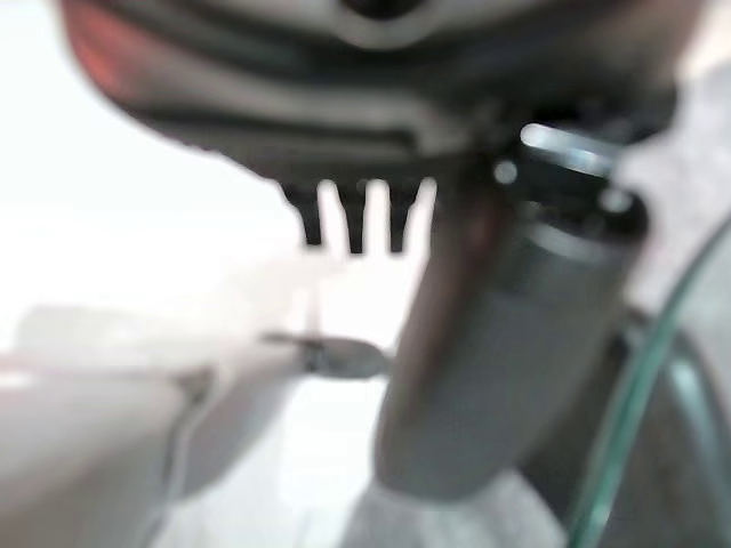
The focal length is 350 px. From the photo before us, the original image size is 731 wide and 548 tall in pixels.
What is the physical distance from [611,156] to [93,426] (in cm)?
15.1

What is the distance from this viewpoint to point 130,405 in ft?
0.419

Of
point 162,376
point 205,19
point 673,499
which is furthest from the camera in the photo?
point 162,376

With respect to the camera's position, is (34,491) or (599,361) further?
(599,361)

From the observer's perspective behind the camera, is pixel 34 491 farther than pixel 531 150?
Yes

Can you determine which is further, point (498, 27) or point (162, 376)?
point (162, 376)

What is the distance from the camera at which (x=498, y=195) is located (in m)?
0.055

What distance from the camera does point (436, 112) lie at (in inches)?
1.91

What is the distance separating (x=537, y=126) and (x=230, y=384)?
0.200 meters

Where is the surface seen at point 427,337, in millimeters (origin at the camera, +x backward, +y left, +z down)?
(-73, -10, 11)

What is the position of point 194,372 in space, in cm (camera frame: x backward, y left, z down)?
(-18.1, 9.8, 4.5)

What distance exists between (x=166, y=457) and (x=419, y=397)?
0.112m

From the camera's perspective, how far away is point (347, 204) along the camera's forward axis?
156mm

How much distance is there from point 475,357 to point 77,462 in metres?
0.115

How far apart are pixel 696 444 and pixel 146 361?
0.246 meters

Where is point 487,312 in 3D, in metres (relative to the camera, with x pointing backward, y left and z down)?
(-0.062, -0.019, 0.004)

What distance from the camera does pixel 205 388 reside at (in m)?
0.174

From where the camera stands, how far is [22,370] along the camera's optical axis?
0.422ft

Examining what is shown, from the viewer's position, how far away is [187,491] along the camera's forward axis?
0.494ft

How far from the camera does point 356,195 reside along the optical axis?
0.486 ft

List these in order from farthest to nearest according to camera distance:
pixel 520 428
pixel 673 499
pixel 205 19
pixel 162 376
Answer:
pixel 162 376 → pixel 673 499 → pixel 520 428 → pixel 205 19

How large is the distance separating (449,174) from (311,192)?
0.293 ft

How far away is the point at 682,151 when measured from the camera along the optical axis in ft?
1.740
